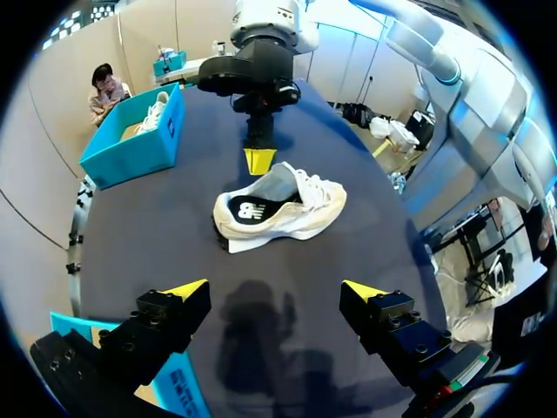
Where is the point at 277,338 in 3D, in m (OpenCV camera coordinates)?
(0.001, 0.228, 0.281)

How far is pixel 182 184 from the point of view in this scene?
429 millimetres

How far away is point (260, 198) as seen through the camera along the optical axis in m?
0.348

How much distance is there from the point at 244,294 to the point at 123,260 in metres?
0.303

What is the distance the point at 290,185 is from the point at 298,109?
0.503 meters

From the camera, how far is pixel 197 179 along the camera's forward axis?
0.440 metres

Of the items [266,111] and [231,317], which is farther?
[231,317]

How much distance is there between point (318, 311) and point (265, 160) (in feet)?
0.935

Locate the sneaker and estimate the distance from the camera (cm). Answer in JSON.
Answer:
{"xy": [283, 208], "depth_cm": 29.2}

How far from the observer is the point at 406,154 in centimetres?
191.6

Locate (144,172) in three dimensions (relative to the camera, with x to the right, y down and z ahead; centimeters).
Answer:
(-38.3, -11.8, 42.7)

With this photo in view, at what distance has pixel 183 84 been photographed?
4.429 feet

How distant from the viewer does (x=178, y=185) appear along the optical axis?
1.397 ft

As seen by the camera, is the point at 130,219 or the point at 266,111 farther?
the point at 130,219

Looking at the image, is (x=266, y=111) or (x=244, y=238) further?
(x=244, y=238)

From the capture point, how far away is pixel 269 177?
0.327 meters

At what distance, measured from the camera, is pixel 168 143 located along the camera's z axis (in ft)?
1.365

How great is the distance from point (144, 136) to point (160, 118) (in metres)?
0.062
